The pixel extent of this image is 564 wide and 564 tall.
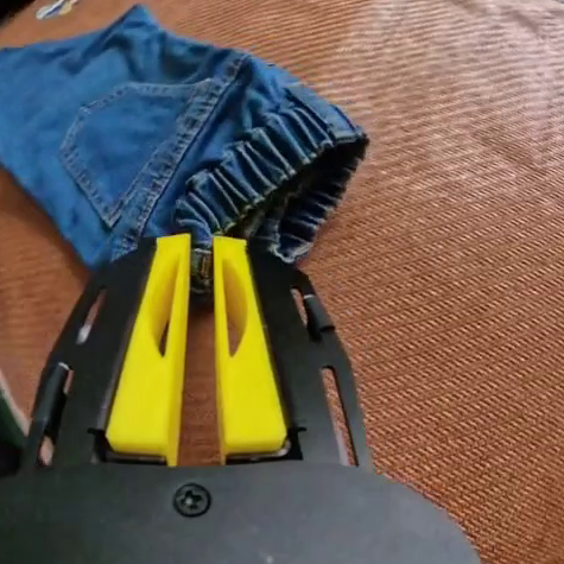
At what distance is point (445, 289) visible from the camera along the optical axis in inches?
10.89

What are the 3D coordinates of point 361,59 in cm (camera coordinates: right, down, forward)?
(10.9, -26.6, 35.3)

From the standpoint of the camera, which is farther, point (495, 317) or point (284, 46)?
point (284, 46)

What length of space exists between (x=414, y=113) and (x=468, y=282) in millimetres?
187

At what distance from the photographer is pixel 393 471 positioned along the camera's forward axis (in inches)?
9.28

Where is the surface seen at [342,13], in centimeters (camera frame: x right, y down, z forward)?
(10.4, -37.2, 38.0)

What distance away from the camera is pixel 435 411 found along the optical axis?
252 millimetres

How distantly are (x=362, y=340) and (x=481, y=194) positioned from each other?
0.592 ft

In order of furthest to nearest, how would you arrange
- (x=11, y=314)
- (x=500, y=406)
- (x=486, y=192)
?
1. (x=11, y=314)
2. (x=486, y=192)
3. (x=500, y=406)

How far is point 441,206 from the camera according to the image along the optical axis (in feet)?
0.969

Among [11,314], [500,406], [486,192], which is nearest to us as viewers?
[500,406]

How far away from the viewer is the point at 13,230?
0.373 meters

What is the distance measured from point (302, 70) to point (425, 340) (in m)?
0.330

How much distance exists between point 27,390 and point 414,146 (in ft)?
1.730

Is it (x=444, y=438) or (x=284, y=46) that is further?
(x=284, y=46)

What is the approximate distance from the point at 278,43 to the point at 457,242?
0.338 metres

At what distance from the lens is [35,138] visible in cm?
38.9

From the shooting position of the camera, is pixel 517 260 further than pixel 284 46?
No

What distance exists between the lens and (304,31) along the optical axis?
38.0 centimetres

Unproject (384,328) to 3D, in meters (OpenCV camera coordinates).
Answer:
(0.086, 0.039, 0.278)

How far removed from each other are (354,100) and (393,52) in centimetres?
10.2

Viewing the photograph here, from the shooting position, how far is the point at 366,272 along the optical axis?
291mm

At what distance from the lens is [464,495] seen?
22.6 cm
